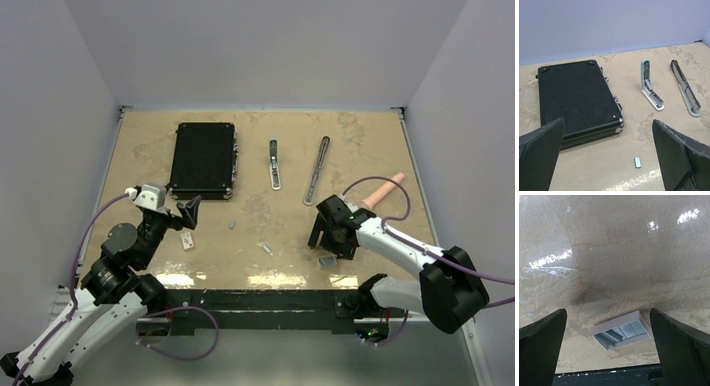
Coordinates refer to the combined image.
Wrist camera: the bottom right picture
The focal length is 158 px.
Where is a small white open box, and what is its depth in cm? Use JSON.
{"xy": [623, 330], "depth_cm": 16.4}
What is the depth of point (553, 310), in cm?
16.5
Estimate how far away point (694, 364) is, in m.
0.07
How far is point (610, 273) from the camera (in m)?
0.13
